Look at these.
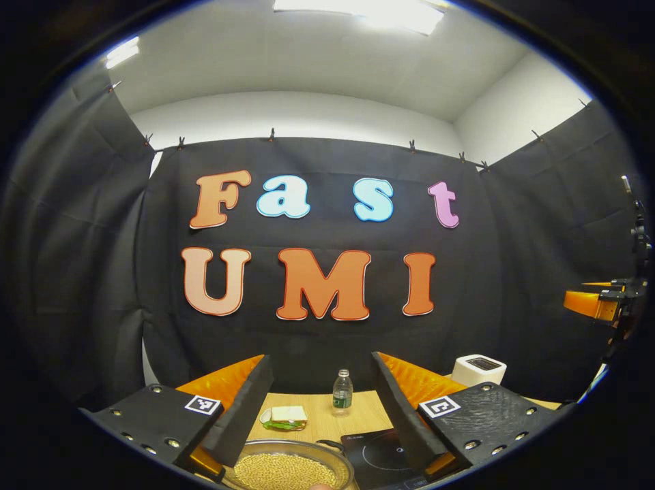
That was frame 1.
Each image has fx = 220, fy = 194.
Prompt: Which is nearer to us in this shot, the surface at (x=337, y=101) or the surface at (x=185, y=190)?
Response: The surface at (x=185, y=190)

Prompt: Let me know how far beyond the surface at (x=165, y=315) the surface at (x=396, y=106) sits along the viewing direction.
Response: 1.039 m

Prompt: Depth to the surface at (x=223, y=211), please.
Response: 0.807 m

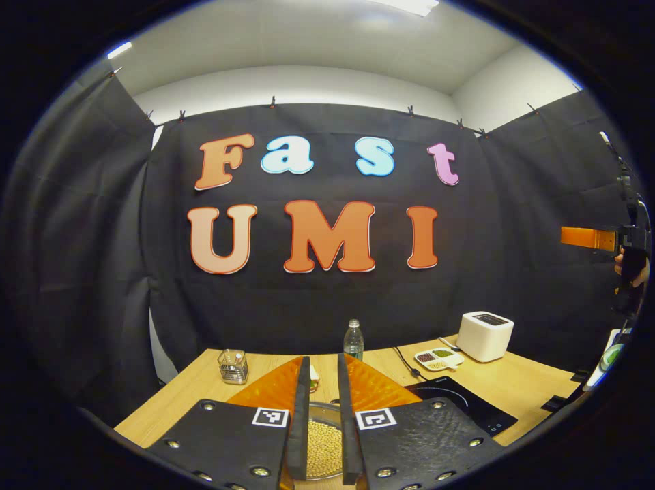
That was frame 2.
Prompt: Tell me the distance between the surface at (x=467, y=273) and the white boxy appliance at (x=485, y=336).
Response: 0.460 m

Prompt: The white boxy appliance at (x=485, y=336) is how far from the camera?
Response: 0.487 m

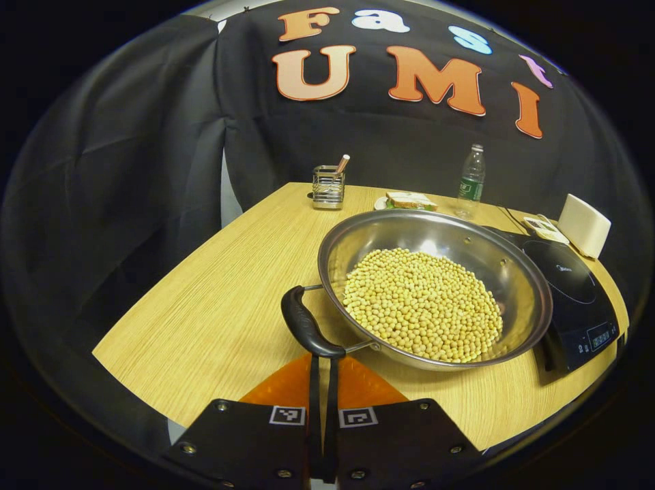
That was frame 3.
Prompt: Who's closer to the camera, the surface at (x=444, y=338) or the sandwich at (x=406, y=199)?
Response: The surface at (x=444, y=338)

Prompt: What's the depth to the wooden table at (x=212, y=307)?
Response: 0.226 m

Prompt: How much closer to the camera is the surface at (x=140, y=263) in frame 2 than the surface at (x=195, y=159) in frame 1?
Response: 0.171 m

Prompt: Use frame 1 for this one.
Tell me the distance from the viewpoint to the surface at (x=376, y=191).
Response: 0.879 m

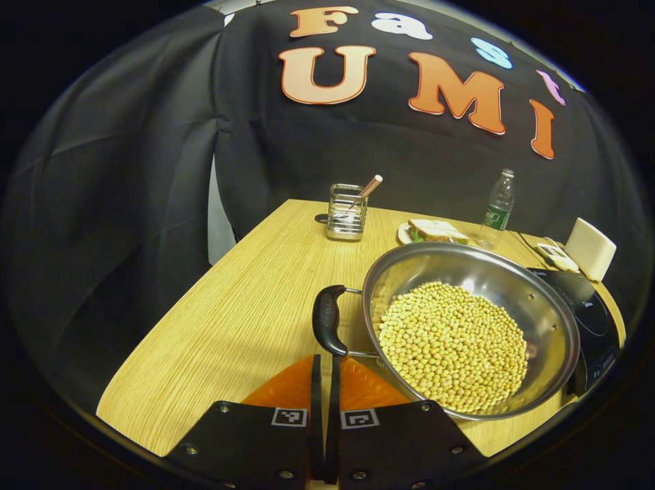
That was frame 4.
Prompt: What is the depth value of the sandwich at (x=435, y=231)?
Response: 0.393 m

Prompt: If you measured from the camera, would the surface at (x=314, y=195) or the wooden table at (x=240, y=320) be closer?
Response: The wooden table at (x=240, y=320)

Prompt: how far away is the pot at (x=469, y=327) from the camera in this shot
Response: 0.209 m

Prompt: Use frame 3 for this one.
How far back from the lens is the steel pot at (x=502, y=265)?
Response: 0.244 m

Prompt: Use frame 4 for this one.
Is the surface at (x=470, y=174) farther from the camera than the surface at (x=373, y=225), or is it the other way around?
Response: The surface at (x=470, y=174)

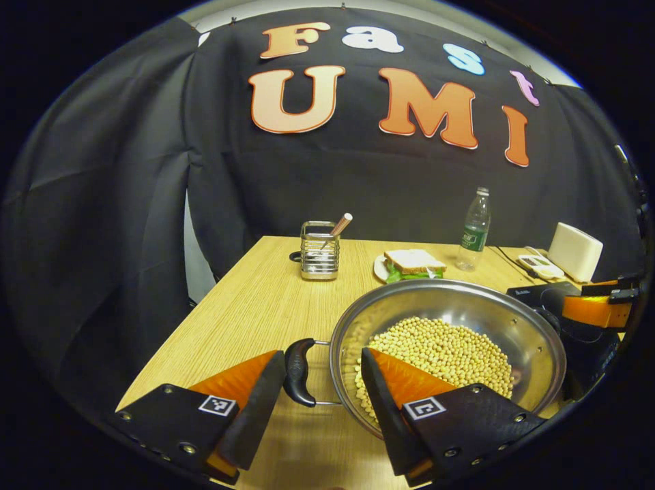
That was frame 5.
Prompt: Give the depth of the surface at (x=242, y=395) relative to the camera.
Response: 0.079 m

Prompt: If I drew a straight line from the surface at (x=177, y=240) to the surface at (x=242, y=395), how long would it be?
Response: 0.658 m

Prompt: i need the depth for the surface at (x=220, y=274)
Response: 0.745 m

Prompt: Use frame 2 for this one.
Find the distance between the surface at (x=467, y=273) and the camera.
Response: 0.877 m

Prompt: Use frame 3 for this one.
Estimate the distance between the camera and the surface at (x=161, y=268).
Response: 0.576 m

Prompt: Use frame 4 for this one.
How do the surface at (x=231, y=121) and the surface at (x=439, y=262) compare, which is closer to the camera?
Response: The surface at (x=439, y=262)

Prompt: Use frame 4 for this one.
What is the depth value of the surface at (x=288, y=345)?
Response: 0.200 m

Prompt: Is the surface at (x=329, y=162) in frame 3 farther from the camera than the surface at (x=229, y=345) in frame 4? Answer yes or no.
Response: Yes

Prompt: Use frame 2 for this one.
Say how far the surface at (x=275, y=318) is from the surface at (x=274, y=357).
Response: 0.189 m

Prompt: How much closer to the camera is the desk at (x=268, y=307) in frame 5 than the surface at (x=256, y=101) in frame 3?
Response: 0.336 m

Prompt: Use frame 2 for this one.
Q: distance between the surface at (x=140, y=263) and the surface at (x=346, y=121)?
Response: 1.167 m

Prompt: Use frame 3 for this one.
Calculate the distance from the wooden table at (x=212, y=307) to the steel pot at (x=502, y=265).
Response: 0.400 m

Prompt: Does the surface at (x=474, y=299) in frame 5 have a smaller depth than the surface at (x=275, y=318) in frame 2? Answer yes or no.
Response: Yes

